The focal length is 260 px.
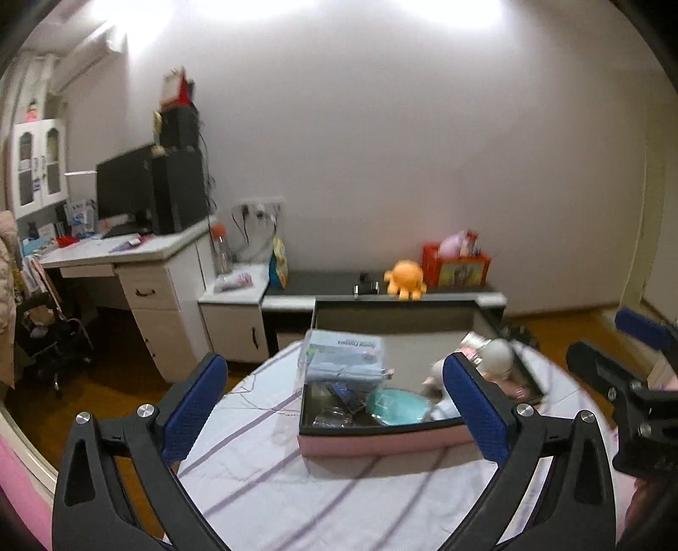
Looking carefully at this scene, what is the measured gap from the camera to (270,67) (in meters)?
0.950

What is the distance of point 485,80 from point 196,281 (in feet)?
5.987

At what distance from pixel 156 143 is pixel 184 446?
1243 millimetres

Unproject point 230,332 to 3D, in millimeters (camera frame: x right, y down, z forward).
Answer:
(-466, 247, 1118)

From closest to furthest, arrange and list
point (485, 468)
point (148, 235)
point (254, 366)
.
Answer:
point (485, 468), point (148, 235), point (254, 366)

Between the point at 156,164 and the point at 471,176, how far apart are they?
1524mm

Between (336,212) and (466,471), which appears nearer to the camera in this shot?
(466,471)

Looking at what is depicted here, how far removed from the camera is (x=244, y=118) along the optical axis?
41.96 inches

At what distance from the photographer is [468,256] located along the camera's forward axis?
1.213 metres

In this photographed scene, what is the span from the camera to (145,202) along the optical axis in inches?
41.57

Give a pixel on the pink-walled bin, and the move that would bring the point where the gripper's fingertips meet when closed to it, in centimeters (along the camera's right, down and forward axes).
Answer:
(381, 441), offset (4.7, 11.8, 7.8)

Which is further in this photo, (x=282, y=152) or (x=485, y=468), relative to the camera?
(x=282, y=152)

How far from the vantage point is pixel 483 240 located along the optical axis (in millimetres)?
1335

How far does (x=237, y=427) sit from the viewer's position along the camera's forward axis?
25.0cm

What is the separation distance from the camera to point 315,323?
0.398 metres

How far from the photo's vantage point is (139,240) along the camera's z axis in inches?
35.33

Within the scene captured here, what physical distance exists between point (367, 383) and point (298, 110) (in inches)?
48.76

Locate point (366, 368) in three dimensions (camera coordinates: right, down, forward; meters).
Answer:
(0.034, 0.090, 0.250)
